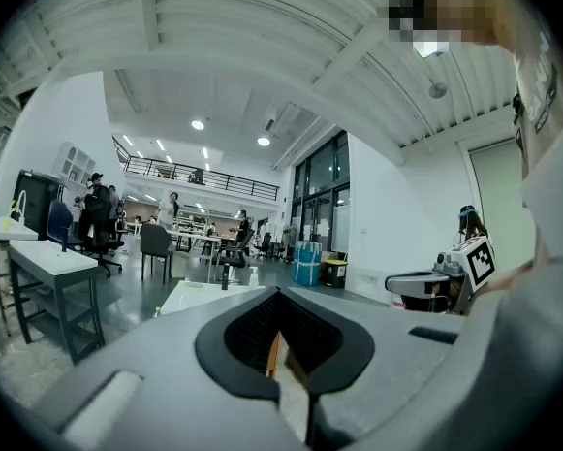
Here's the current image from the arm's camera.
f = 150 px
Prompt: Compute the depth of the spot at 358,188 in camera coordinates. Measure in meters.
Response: 3.008 m.

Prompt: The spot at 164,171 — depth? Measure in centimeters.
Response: 552.2 cm.

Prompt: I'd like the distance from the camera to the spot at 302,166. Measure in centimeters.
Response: 621.2 cm, roughly.

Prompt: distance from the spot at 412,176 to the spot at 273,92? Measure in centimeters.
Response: It's about 246.4 cm.

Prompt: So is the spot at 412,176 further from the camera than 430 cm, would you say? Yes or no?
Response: no

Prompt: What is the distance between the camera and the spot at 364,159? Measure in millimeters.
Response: Roughly 2862 mm.

